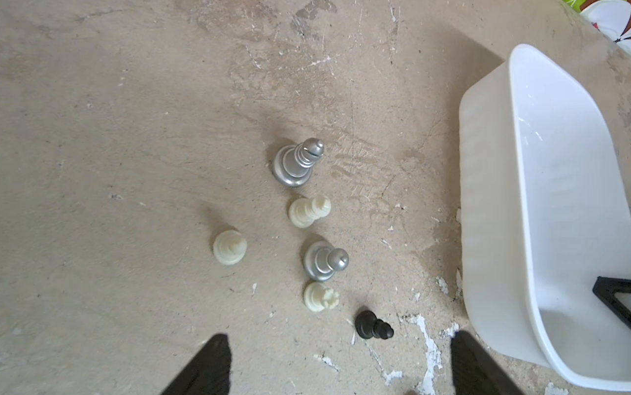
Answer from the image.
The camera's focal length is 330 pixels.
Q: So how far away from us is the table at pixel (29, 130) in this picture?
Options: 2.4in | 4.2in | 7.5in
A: 7.5in
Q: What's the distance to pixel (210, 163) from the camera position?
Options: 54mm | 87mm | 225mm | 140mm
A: 225mm
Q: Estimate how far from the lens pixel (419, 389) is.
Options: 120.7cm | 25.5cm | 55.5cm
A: 25.5cm
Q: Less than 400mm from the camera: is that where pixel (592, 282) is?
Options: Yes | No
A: Yes
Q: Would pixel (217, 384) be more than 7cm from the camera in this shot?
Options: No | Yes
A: Yes
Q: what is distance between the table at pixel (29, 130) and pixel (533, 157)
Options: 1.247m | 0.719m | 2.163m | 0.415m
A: 0.415m
